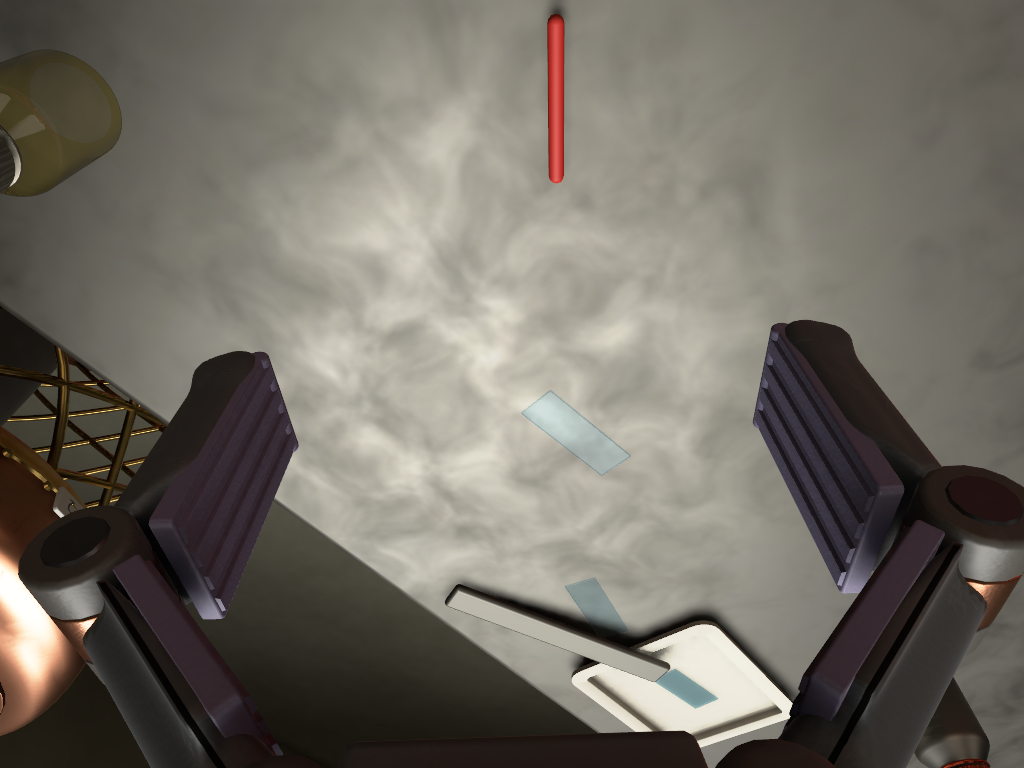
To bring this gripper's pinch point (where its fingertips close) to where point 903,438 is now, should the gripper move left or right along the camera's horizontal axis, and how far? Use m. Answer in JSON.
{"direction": "right", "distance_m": 0.056}

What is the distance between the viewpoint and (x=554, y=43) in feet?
1.034

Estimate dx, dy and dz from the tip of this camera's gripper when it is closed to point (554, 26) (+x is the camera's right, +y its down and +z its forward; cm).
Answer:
(1.8, -16.6, 17.5)

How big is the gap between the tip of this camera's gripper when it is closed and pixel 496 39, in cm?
25.0

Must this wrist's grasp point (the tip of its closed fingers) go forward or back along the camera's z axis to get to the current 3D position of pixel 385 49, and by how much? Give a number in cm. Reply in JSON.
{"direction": "forward", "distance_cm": 18.9}

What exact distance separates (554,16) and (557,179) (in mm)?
76

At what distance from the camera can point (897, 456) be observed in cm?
9.7

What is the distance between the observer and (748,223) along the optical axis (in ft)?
1.244

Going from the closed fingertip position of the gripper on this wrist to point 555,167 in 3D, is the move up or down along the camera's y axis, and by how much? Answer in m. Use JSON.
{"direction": "up", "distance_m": 0.113}

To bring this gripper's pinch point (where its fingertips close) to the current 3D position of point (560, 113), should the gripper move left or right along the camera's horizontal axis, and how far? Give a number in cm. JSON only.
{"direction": "right", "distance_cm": 2.3}

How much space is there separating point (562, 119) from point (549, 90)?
15 mm

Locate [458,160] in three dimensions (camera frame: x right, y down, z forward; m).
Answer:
(-0.029, -0.119, 0.358)

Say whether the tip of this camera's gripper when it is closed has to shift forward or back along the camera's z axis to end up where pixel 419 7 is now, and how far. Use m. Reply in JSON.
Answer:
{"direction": "forward", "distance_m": 0.178}

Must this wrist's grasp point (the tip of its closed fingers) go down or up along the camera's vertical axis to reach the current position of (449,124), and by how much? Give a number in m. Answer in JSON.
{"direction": "up", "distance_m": 0.134}

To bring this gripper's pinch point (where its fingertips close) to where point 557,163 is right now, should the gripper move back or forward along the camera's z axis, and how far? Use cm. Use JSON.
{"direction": "forward", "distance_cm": 21.2}

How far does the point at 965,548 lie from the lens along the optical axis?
85 millimetres

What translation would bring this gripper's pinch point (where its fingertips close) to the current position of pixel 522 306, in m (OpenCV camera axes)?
(0.005, -0.048, 0.275)

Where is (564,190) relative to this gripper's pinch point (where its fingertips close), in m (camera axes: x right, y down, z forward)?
(0.027, -0.106, 0.231)

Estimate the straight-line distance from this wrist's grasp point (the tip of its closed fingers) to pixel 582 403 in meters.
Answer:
0.324
